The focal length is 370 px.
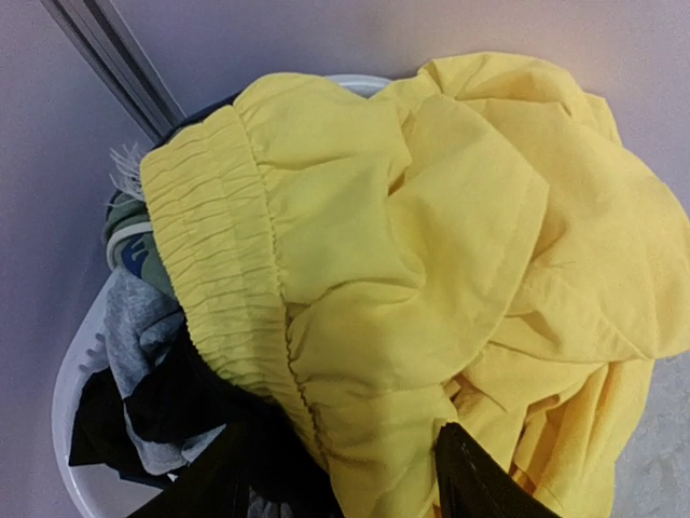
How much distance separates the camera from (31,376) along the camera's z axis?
21.0cm

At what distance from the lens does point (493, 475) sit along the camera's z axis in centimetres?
6.4

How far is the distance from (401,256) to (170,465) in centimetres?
17.5

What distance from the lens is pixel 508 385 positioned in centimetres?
11.0

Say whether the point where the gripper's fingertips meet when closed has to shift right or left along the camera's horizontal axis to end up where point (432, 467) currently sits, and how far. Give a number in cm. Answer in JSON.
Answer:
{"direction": "right", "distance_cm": 2.5}

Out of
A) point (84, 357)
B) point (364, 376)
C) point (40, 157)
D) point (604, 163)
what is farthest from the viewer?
point (40, 157)

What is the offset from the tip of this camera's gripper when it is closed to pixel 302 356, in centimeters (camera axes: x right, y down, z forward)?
(-1.2, -2.3, 0.9)

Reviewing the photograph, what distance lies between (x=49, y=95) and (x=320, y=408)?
0.278m

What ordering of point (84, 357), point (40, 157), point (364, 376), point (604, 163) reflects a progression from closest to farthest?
point (364, 376), point (604, 163), point (84, 357), point (40, 157)

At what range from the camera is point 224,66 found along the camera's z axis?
247 mm

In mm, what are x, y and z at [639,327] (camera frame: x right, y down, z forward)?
(103, 26, 97)

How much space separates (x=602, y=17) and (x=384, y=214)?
16.4 centimetres

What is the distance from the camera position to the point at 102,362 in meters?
0.180

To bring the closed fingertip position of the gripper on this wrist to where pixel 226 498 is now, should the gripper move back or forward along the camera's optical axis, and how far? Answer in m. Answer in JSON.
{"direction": "back", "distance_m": 0.020}

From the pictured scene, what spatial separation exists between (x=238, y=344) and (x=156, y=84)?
274 mm

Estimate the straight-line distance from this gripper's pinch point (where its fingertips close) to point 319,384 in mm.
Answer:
18

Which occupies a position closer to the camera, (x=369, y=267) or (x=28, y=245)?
(x=369, y=267)

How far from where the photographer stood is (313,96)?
133mm

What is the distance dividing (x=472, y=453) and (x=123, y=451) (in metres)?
0.186

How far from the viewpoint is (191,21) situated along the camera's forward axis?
8.13 inches

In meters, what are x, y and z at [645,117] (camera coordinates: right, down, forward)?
(0.196, -0.088, 0.170)

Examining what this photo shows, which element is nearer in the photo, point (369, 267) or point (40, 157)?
point (369, 267)

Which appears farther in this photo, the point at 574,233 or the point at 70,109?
the point at 70,109

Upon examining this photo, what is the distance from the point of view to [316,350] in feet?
0.326

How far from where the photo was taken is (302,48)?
0.217m

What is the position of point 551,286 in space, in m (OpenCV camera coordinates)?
(0.065, 0.010, 0.102)

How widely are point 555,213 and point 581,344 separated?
1.77 inches
